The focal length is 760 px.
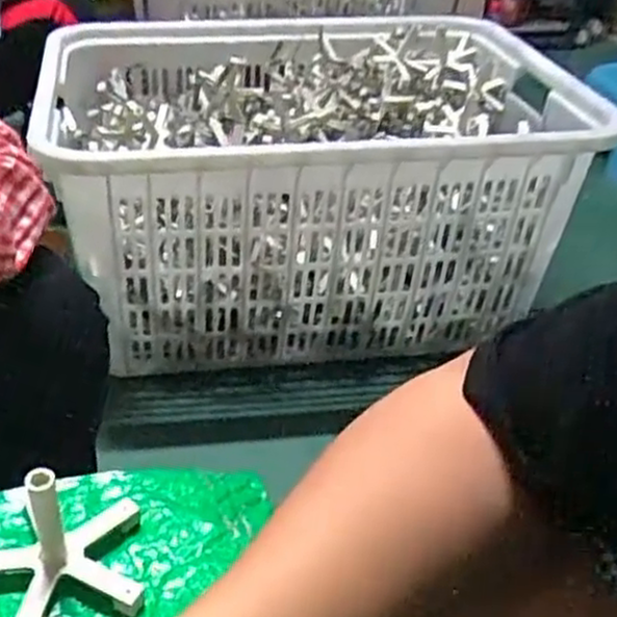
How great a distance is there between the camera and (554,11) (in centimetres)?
209.9

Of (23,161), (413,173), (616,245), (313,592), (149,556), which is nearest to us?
(313,592)

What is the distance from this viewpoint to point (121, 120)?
3.792 ft

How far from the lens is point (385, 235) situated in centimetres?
107.1

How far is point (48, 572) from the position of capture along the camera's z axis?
1.348 ft

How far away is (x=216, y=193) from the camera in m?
0.982

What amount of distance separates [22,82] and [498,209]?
2.983 ft

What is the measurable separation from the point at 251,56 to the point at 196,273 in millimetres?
479

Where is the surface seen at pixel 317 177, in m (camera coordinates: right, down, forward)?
(0.009, -0.162, 0.971)

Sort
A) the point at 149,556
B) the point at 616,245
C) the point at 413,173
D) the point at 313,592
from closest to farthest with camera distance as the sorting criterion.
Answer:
the point at 313,592
the point at 149,556
the point at 413,173
the point at 616,245

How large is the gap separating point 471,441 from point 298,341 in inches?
31.96

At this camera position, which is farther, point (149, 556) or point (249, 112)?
point (249, 112)

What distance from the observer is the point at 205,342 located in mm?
1129

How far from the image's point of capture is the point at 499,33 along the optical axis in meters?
1.300

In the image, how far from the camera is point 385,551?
0.328 metres

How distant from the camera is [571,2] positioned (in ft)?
6.824

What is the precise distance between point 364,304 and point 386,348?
0.092 meters

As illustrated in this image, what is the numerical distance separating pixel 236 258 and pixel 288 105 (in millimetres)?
299

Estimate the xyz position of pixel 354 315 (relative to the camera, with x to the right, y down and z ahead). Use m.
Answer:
(0.066, 0.013, 1.152)

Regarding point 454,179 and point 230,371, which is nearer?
point 454,179

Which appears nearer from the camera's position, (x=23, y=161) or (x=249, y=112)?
(x=23, y=161)

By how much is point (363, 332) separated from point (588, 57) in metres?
1.451

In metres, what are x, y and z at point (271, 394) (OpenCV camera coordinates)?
(-0.058, 0.131, 1.138)
